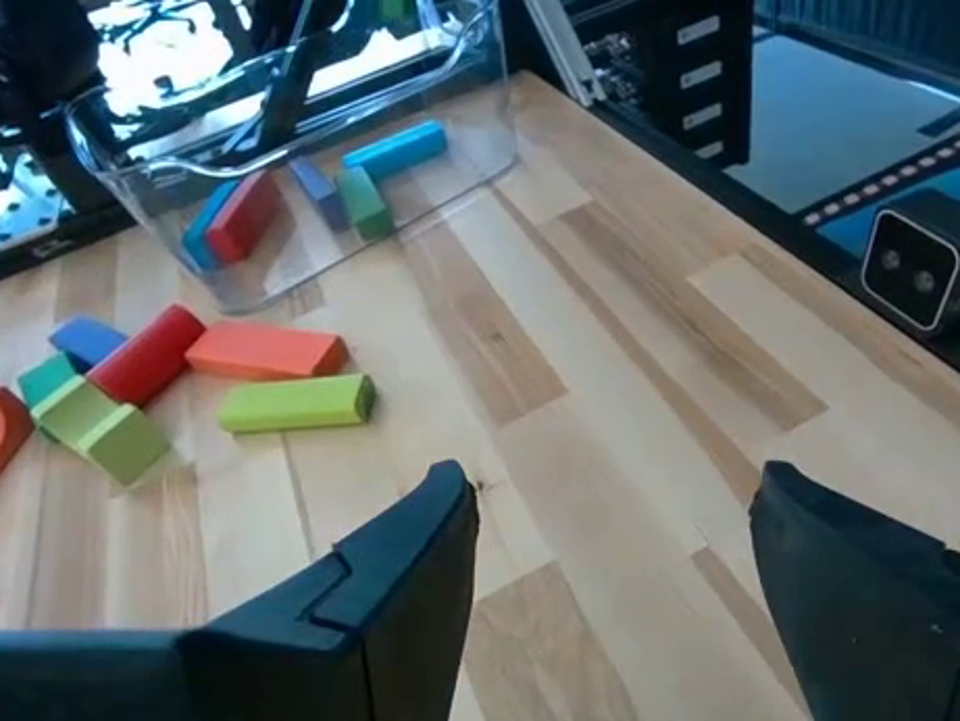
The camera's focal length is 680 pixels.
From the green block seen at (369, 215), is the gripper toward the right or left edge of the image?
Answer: right
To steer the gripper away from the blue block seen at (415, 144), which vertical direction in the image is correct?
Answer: down
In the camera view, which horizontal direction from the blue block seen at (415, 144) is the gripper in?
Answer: right
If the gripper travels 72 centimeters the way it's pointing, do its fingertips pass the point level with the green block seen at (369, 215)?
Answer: yes
